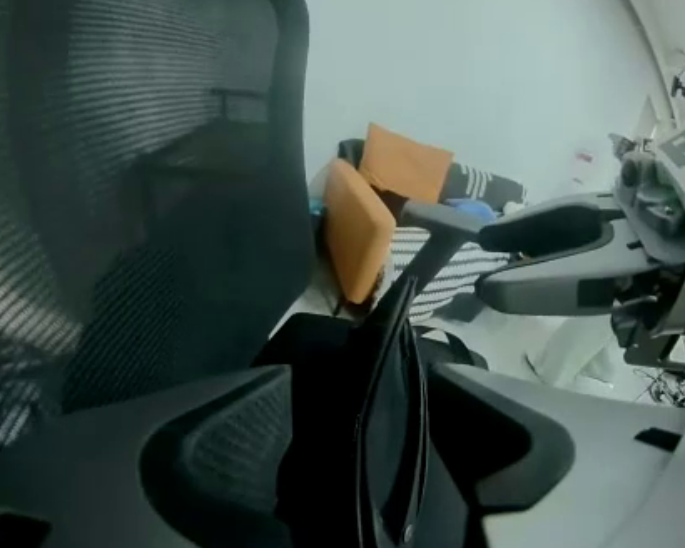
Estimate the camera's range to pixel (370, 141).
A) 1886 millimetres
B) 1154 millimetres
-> B) 1154 millimetres
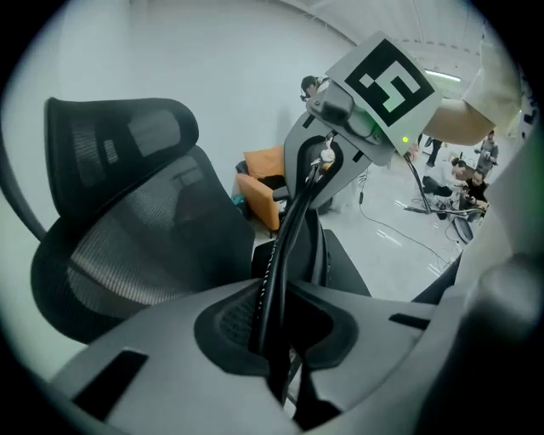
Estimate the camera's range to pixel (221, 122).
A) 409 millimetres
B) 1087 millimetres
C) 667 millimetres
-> B) 1087 millimetres
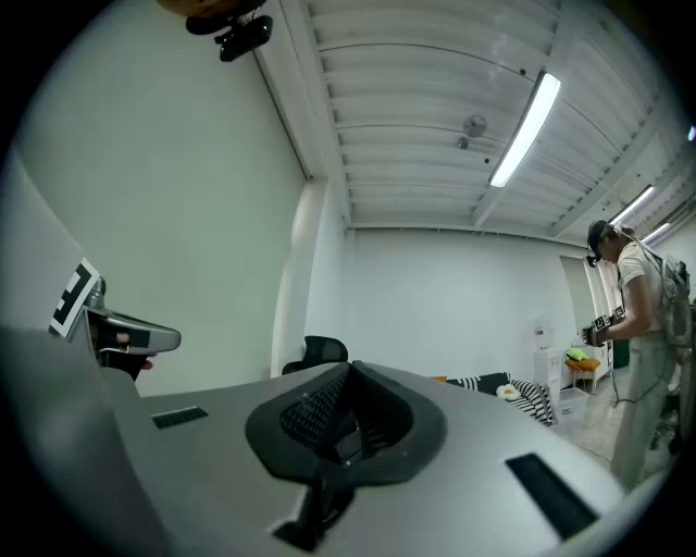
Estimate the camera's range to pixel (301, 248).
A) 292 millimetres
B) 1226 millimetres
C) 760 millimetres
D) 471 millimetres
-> B) 1226 millimetres
